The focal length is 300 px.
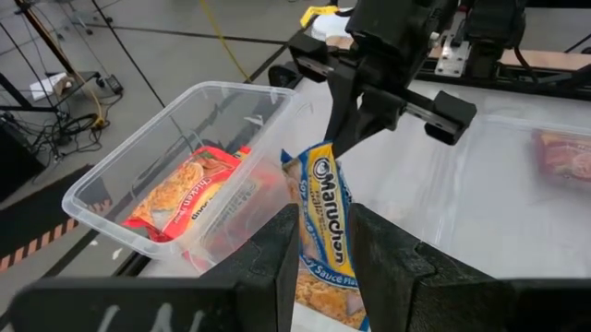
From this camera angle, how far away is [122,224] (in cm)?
33.6

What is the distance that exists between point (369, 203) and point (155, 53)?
10.453 ft

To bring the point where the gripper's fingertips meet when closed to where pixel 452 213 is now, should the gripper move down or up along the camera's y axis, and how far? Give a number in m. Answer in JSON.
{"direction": "down", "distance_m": 0.042}

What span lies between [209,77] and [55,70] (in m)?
1.41

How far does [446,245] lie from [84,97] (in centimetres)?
294.9

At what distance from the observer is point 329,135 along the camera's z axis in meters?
0.28

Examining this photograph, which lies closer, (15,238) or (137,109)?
(15,238)

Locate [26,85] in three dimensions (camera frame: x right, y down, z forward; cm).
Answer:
(-222.5, -68.7, 242.7)

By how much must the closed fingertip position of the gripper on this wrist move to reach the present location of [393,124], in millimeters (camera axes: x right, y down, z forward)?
(77, -60, 163)

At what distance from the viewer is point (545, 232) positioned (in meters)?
0.37

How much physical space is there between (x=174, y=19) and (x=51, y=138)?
2.16 meters

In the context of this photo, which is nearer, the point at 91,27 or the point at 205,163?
the point at 205,163

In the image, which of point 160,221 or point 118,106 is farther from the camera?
point 118,106

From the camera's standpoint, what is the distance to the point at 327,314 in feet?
1.03

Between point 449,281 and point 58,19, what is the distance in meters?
4.55

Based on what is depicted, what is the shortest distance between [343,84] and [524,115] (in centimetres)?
43.7

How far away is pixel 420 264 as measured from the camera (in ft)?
0.21

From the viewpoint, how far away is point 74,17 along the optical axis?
11.057 feet

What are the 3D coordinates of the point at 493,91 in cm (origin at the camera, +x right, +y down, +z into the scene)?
(38.0, -15.0, 57.5)

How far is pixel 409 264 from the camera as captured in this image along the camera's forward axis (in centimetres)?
6.3

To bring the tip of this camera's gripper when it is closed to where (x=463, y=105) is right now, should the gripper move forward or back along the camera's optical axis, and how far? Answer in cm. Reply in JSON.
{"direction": "forward", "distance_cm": 13.1}

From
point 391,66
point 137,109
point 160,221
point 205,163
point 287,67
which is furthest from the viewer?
point 137,109

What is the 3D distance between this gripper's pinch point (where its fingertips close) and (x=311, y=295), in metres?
0.25

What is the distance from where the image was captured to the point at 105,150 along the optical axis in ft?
6.54

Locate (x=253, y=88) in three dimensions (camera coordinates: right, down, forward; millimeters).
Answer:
(-61, -112, 413)

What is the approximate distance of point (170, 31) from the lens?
3317 mm

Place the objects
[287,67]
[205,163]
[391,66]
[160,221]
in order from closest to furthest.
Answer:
[391,66]
[160,221]
[205,163]
[287,67]
